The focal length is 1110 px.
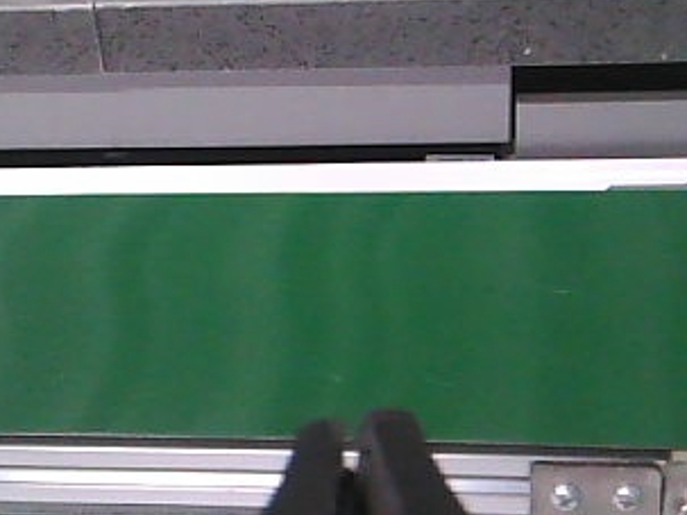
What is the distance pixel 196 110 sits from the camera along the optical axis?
62.4cm

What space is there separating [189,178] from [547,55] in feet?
0.68

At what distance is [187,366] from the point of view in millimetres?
339

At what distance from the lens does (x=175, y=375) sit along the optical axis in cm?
33.4

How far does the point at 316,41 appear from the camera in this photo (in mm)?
582

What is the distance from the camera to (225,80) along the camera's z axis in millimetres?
612

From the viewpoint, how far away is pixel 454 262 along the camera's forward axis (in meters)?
0.38

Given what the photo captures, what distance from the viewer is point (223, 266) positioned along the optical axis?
1.280ft

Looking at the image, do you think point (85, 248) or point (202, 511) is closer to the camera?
point (202, 511)

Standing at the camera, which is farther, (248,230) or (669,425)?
(248,230)

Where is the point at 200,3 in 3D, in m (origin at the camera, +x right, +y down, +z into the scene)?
(-0.075, -0.134, 0.581)

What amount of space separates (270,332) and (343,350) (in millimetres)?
26

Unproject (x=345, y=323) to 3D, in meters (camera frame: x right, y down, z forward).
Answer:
(0.001, 0.021, 0.354)

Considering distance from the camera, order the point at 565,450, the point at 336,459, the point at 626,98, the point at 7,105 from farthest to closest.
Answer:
the point at 7,105 → the point at 626,98 → the point at 565,450 → the point at 336,459

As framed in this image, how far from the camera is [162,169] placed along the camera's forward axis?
63.8 cm

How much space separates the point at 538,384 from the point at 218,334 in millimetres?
101

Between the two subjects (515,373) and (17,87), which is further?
(17,87)

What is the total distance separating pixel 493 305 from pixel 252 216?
108 millimetres

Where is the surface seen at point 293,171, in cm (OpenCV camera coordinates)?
(-2.8, -4.8, 62.4)

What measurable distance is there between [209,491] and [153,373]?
4.3 centimetres

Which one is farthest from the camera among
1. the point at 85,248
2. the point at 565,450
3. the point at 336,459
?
the point at 85,248

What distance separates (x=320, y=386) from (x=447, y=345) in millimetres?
42

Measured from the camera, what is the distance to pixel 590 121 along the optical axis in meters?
0.60
